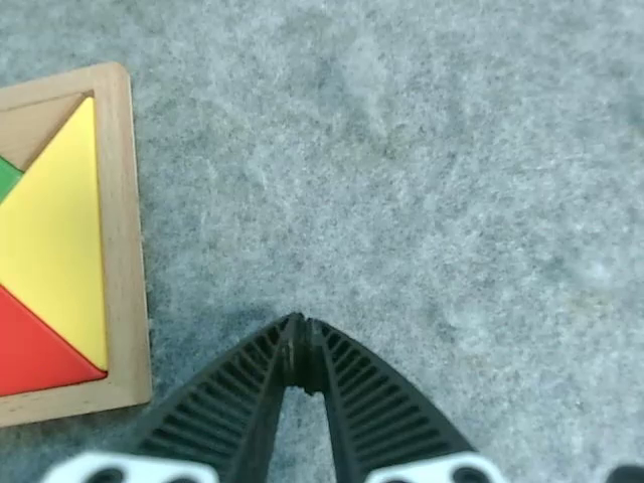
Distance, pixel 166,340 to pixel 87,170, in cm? About 6.4 centimeters.
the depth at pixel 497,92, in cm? About 15.6 centimeters.
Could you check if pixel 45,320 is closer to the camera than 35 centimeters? Yes.
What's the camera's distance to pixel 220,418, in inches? About 3.6 inches.
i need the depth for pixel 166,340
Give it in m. About 0.149 meters.
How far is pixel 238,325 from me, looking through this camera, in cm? About 14.8 centimeters.
